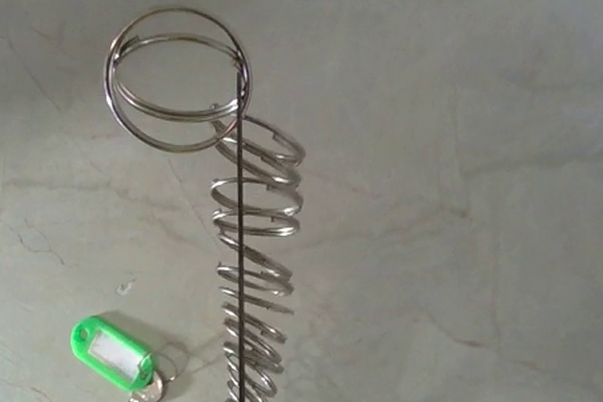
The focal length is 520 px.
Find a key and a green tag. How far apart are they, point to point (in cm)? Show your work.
Key: at (149, 396), depth ~ 24.9 cm
Green tag: at (120, 357), depth ~ 25.5 cm
Offset in the image plane ~ 2.3 cm
Depth offset = 25.5 - 24.9 = 0.6 cm
Straight-line distance = sqrt(offset in the image plane**2 + depth offset**2) = sqrt(2.3**2 + 0.6**2) = 2.4 cm
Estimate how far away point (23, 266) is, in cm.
27.8
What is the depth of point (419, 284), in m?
0.22
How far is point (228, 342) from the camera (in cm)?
24.1
